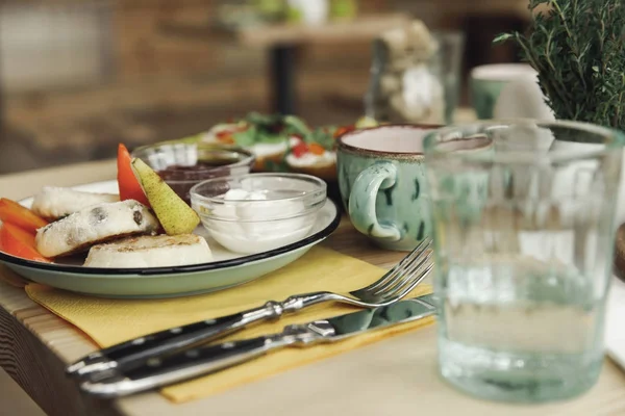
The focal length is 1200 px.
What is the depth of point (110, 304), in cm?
62.2
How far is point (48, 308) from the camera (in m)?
0.621
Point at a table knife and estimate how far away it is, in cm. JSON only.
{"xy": [255, 347], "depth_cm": 54.8}
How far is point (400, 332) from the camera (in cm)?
58.4
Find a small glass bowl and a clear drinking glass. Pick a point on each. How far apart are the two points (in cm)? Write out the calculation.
Small glass bowl: at (258, 209), depth ≈ 65.5 cm
Clear drinking glass: at (522, 254), depth ≈ 51.3 cm
Offset across the image ≈ 12.0 cm
Depth offset = 65.5 - 51.3 = 14.2 cm
Distance = √(offset across the image² + depth offset²) = √(12.0² + 14.2²) = 18.6 cm
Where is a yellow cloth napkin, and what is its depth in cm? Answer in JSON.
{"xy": [223, 304], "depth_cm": 62.0}
